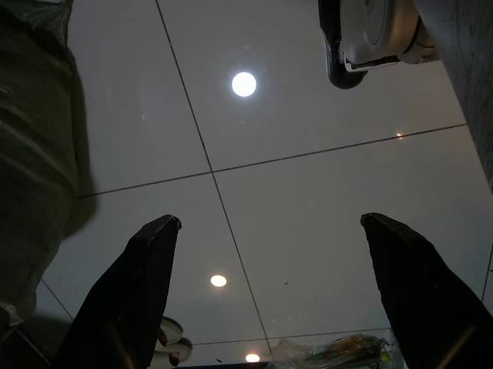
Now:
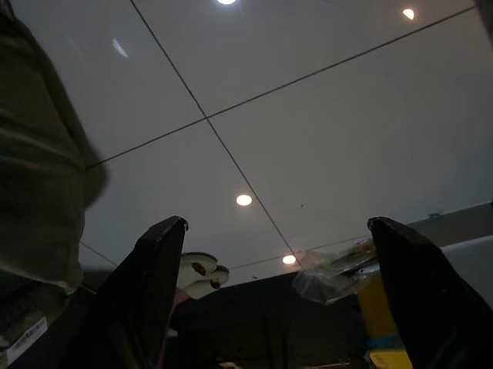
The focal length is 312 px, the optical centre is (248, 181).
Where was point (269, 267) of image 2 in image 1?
[238, 352]
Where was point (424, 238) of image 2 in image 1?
on the gripper
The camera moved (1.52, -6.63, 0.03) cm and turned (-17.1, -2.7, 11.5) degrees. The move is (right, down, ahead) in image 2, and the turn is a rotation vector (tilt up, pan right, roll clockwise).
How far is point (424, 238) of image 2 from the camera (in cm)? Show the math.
Same point in image 1: it moves with the camera, so can't triangulate
Depth by eye ≈ 8.8 cm
